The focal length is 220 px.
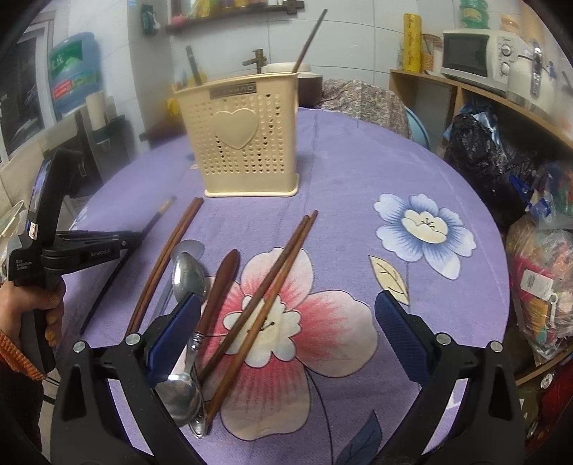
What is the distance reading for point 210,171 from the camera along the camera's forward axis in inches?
10.58

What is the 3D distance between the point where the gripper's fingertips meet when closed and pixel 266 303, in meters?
0.049

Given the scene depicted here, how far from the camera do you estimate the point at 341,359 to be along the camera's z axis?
13.5 cm

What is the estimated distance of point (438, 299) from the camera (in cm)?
15.8

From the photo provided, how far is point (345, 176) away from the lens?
1.024ft

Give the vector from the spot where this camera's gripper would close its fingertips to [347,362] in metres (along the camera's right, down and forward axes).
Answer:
(0.042, 0.057, 0.003)

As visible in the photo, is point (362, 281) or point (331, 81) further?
point (331, 81)

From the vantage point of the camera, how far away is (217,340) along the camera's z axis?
149mm

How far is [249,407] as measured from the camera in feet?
0.363

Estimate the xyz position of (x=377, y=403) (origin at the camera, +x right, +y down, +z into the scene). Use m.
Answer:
(0.061, 0.117, 0.106)

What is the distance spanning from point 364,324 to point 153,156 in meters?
0.553

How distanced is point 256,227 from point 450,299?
0.702 feet

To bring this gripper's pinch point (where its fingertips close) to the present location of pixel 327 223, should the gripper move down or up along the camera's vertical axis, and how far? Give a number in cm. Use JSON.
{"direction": "up", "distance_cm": 4.5}

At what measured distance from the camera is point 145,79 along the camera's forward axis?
27.94 inches

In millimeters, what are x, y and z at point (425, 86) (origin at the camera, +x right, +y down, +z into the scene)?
(775, -814, 850)

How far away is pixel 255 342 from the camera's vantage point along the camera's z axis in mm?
148

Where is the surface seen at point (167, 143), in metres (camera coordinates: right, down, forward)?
(-0.332, -0.241, 0.509)

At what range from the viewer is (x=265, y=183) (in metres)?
0.275

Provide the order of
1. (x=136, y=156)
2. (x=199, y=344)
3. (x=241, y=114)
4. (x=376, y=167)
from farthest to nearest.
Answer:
1. (x=136, y=156)
2. (x=376, y=167)
3. (x=241, y=114)
4. (x=199, y=344)

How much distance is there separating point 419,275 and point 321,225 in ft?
0.383

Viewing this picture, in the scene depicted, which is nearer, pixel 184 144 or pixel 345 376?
pixel 345 376

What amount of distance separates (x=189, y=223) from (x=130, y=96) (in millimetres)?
968

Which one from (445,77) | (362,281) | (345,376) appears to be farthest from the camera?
(445,77)

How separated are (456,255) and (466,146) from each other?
0.515 meters

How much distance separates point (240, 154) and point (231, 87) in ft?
0.270

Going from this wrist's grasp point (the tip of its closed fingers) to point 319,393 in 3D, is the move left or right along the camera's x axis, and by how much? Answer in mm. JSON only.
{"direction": "right", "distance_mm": 20}

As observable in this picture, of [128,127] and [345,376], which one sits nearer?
[345,376]
